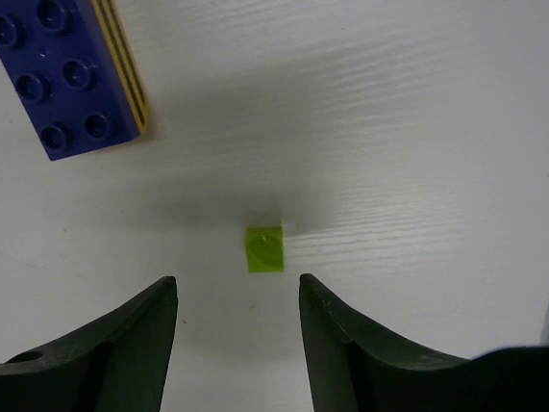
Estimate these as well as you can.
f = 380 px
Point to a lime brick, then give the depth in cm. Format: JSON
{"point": [264, 249], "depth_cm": 16.8}

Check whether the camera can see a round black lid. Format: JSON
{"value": false}

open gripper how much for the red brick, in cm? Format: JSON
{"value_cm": null}

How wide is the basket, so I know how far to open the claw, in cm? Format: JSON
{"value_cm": null}

